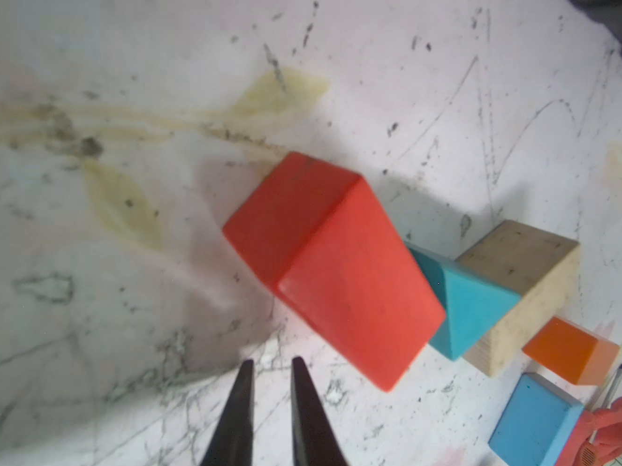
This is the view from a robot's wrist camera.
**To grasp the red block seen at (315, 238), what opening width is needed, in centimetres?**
2.8 centimetres, roughly.

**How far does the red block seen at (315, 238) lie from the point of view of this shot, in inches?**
About 2.5 inches from the camera.

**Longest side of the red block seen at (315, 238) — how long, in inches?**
About 2.5 inches, I think.

